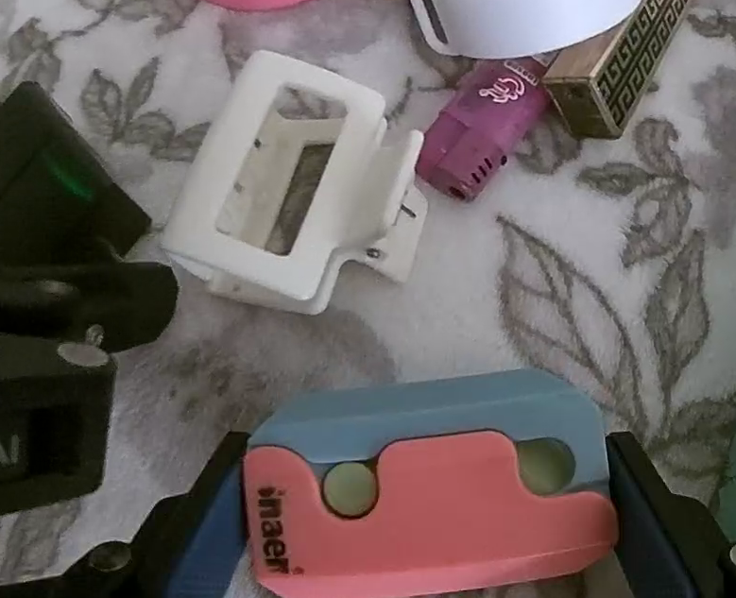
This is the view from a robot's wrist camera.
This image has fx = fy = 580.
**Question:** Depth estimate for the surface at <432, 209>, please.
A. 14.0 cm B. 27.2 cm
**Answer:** A

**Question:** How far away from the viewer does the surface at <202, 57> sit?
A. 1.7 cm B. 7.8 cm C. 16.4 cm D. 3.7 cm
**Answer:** C

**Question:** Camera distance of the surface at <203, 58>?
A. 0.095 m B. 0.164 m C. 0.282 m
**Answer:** B

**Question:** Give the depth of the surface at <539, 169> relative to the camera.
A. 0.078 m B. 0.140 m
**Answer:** B

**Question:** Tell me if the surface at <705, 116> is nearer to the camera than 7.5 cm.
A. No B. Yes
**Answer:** A

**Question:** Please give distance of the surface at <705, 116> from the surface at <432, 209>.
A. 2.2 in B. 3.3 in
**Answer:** B

